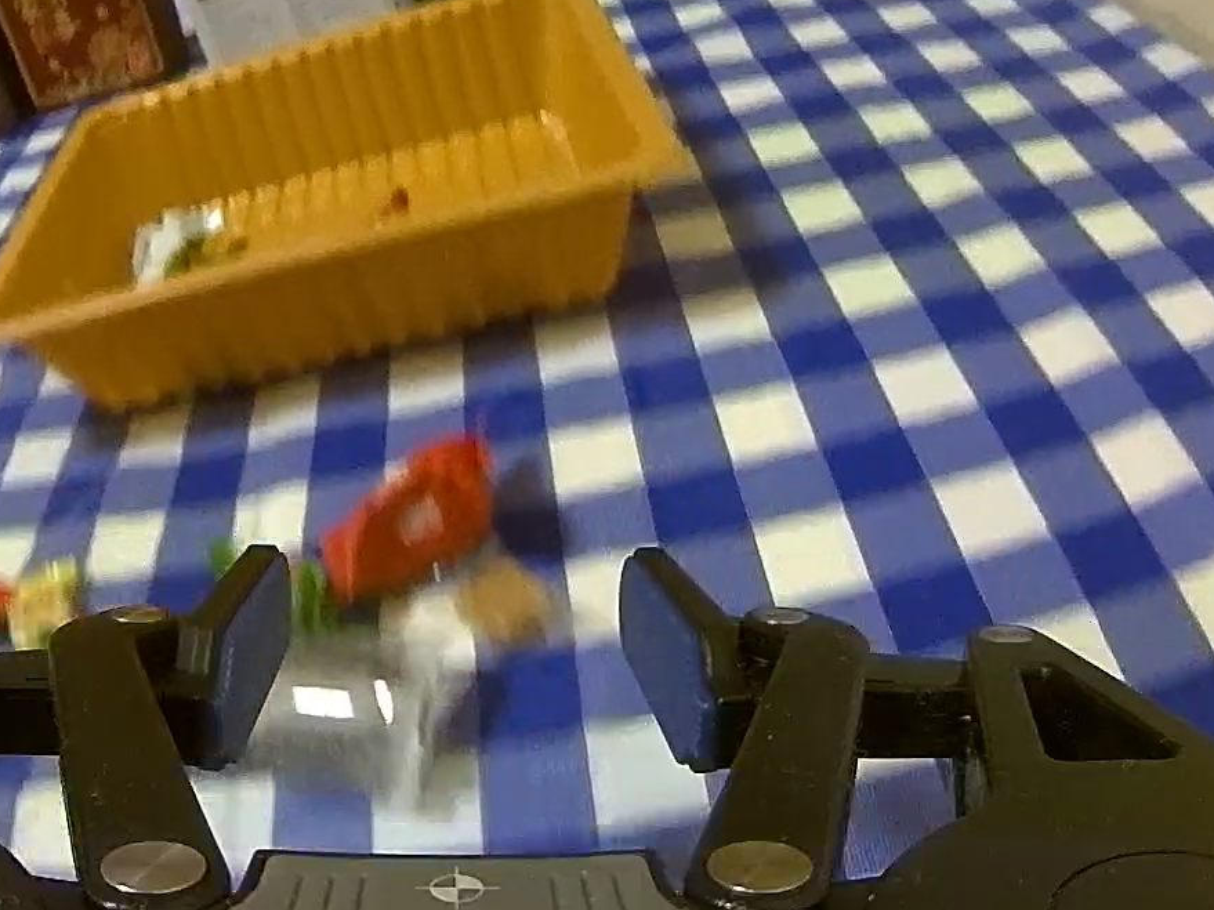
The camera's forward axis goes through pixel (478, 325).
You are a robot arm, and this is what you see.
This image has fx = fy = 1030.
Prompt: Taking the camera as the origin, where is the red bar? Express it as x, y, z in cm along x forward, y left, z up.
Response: 29.1, 1.4, -5.7

